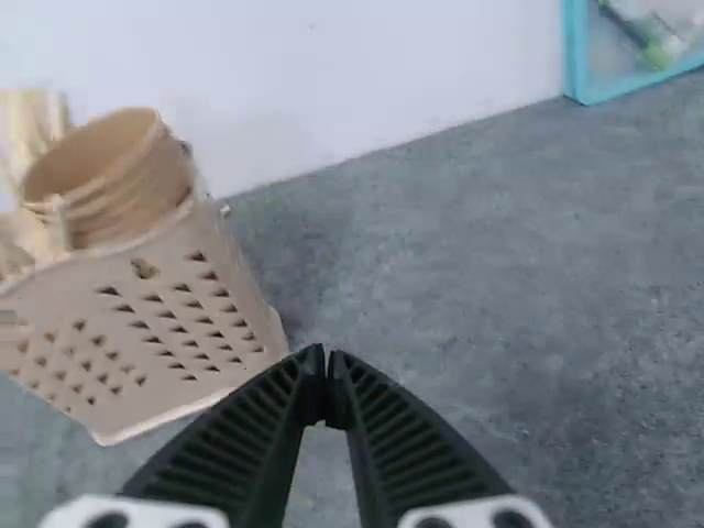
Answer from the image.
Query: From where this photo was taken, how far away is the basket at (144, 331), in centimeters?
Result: About 27.7 cm
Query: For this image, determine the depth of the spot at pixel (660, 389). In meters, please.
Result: About 0.283 m
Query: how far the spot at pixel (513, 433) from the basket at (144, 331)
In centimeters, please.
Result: About 21.6 cm
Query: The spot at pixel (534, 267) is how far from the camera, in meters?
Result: About 0.353 m
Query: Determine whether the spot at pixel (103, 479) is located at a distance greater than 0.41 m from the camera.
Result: No
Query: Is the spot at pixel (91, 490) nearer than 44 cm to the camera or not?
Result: Yes
